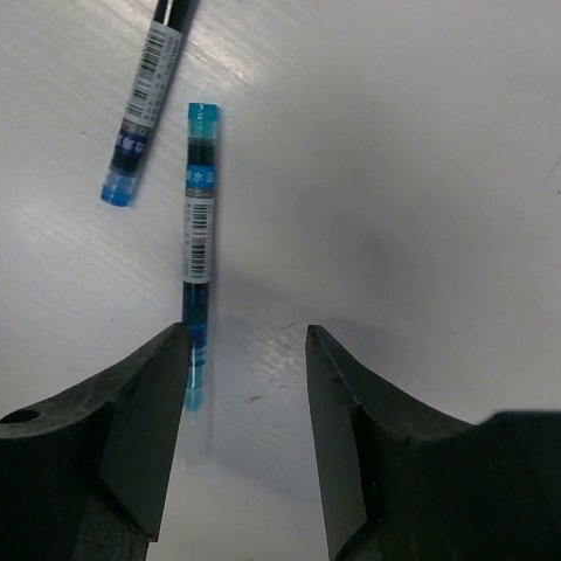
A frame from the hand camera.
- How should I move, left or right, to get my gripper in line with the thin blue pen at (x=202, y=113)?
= left
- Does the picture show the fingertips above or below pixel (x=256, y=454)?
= above
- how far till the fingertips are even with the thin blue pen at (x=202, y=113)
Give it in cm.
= 5.2
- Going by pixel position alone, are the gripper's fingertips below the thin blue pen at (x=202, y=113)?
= yes
